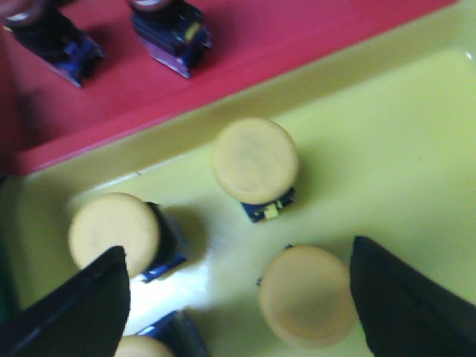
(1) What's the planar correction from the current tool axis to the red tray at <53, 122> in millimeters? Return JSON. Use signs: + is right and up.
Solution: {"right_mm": -128, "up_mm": 13}
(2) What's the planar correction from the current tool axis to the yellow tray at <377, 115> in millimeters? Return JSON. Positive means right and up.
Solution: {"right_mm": 86, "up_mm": 21}
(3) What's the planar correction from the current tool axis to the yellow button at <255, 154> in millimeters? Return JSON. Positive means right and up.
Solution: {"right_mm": 5, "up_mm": 22}
